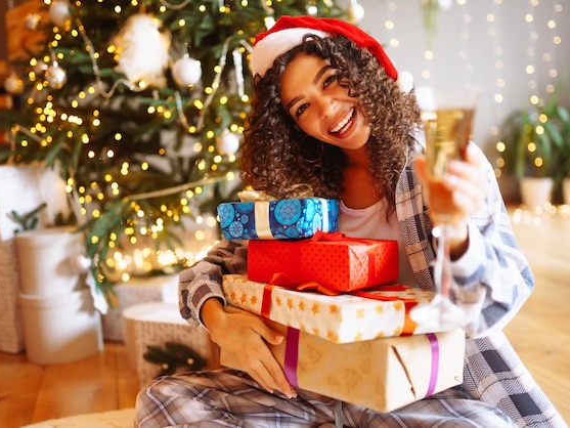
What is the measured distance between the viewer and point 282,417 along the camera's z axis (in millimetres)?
1131

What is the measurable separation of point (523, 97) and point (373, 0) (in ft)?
4.60

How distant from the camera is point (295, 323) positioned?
0.94 meters

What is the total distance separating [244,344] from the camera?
3.45ft

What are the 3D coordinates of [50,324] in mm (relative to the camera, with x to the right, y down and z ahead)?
(-796, 374, 2023)

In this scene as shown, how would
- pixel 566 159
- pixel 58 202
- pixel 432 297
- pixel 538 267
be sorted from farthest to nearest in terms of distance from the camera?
pixel 566 159 > pixel 538 267 > pixel 58 202 > pixel 432 297

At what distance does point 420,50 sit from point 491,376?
374cm

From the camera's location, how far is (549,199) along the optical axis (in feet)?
14.6

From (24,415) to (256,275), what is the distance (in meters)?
0.93

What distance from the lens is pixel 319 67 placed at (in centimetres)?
114

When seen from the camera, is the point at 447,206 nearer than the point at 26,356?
Yes

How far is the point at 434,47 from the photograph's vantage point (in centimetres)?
445

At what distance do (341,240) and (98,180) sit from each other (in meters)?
1.43

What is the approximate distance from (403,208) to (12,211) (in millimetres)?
1605

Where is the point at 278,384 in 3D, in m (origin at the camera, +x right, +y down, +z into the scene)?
(-0.01, 0.29, 1.03)

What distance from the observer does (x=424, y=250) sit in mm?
1045

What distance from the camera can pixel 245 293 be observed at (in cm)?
107

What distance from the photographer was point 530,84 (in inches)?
183

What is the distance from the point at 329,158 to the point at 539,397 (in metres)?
0.63

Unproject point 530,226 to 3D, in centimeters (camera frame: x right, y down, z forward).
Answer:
(155, 8, 377)

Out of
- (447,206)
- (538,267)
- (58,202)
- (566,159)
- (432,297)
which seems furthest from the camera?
(566,159)

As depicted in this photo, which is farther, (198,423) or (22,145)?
(22,145)

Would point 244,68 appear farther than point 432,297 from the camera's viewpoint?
Yes
